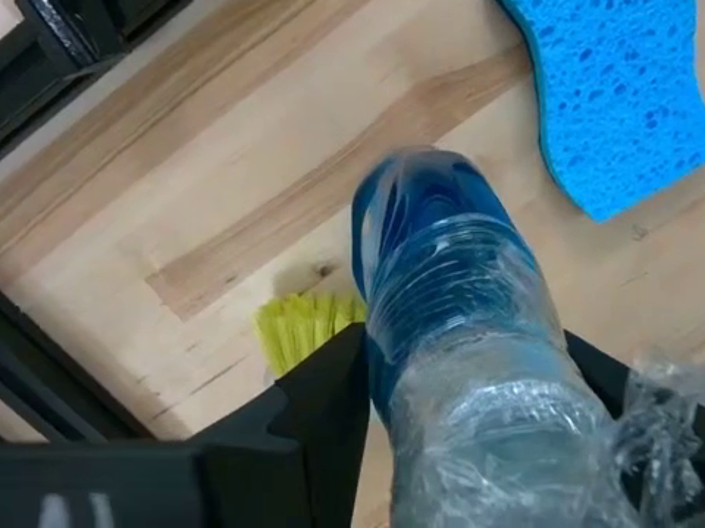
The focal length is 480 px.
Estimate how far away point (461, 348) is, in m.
0.067
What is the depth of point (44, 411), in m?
0.205
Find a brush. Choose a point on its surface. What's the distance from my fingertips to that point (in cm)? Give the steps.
Where the fingertips would meet: at (463, 351), depth ~ 11.0 cm
Brush: at (303, 326), depth ~ 19.0 cm
Ahead = object depth - fingertip depth = 19.0 - 11.0 = 8.0 cm
Right of the fingertips ~ -5.6 cm
Down from the fingertips ~ 0.4 cm
Straight-line distance = sqrt(ahead**2 + right**2 + down**2) = sqrt(8.0**2 + (-5.6)**2 + 0.4**2) = 9.8 cm
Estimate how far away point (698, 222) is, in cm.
21.2
